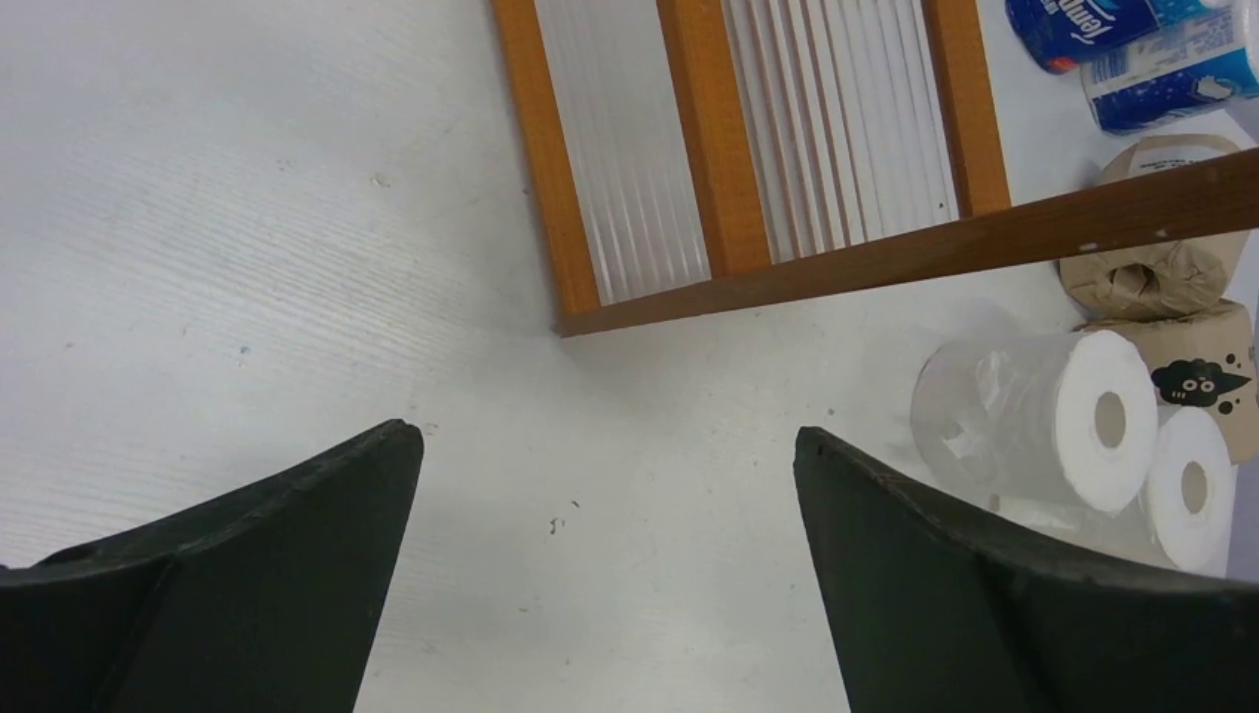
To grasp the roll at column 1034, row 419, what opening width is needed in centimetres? 10 centimeters
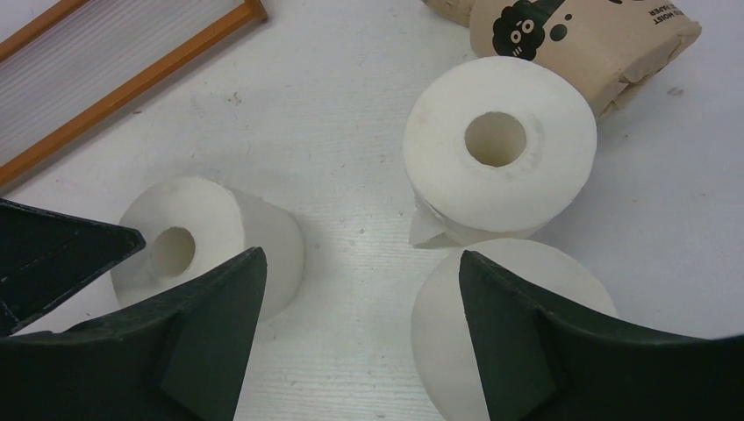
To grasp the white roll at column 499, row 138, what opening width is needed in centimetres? 11 centimeters
